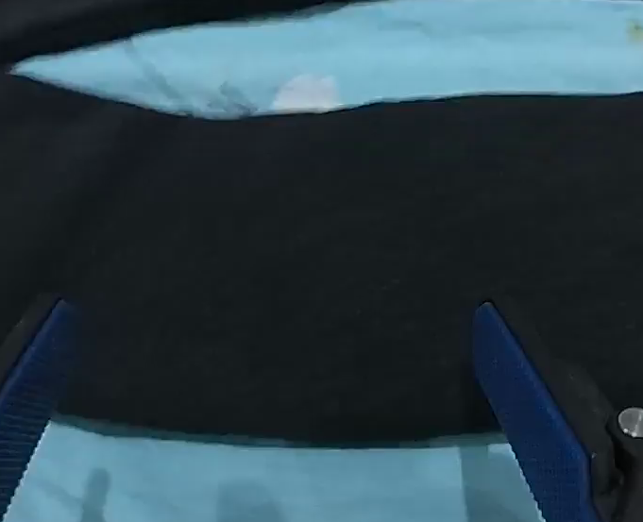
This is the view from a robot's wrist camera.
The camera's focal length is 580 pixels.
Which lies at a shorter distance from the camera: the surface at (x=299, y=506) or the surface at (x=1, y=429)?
surface at (x=1, y=429)
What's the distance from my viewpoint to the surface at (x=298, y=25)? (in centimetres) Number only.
20.7
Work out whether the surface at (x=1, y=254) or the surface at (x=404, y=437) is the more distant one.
surface at (x=1, y=254)
